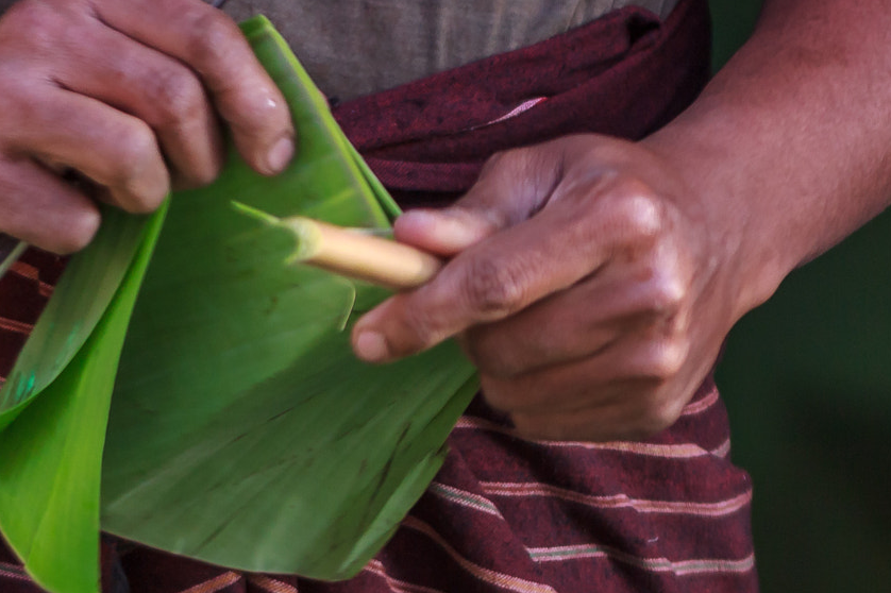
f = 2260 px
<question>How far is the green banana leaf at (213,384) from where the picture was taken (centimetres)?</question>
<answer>72.3cm</answer>
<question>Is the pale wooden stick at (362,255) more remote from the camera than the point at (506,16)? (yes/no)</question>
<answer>no</answer>
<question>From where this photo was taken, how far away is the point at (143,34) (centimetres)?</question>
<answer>69.8cm</answer>
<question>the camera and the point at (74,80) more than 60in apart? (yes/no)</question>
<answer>no</answer>
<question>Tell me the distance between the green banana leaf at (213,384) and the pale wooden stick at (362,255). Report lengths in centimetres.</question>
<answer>9.5cm</answer>
